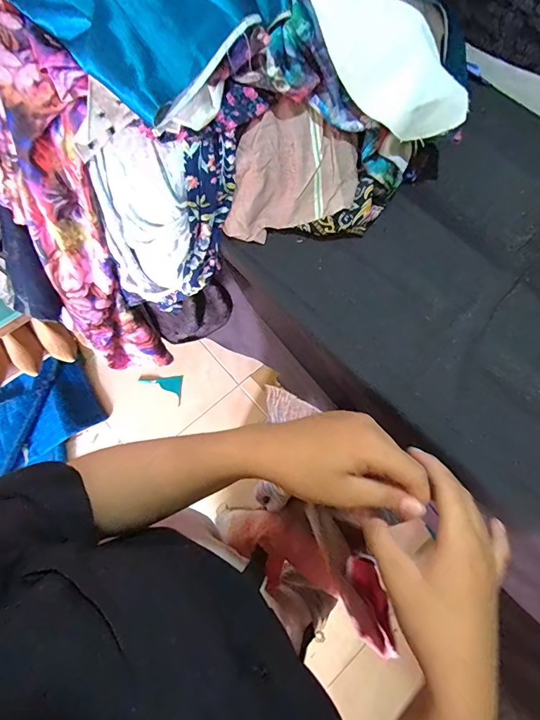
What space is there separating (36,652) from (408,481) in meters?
0.223

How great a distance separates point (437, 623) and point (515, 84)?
0.854 m

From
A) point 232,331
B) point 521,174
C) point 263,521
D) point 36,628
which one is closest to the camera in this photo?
point 36,628

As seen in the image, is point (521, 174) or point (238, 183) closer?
point (238, 183)

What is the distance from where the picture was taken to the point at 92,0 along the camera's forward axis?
381 millimetres

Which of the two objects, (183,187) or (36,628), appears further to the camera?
(183,187)

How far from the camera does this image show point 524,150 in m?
0.559

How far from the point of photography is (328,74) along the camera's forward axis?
1.387 feet

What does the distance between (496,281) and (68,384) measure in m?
1.213

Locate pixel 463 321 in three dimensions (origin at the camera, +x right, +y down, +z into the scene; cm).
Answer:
(22.3, -4.4, 46.2)

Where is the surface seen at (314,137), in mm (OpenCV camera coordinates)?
(52, -257, 461)

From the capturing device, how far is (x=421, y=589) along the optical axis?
253 mm

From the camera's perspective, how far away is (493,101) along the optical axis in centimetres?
58.3

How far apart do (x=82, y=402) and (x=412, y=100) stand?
1.226 meters

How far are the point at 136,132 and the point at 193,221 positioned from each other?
103mm

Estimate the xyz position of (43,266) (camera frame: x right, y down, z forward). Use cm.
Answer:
(-28.9, -11.9, 51.1)

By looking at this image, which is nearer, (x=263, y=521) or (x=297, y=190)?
(x=297, y=190)

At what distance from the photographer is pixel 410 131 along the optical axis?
0.459m

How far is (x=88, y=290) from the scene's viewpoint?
55.5 cm

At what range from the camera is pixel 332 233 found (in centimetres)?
48.5

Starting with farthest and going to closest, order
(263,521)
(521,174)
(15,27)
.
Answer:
(263,521) → (521,174) → (15,27)

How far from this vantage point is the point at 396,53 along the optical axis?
43.2 cm

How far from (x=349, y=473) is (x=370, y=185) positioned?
1.195 ft
